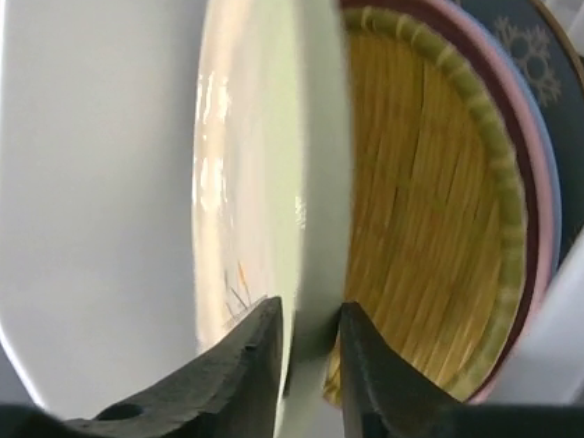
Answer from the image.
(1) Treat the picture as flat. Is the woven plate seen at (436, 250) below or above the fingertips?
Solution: above
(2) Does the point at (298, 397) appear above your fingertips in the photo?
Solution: no
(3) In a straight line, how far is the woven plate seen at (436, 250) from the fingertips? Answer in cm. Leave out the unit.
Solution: 9
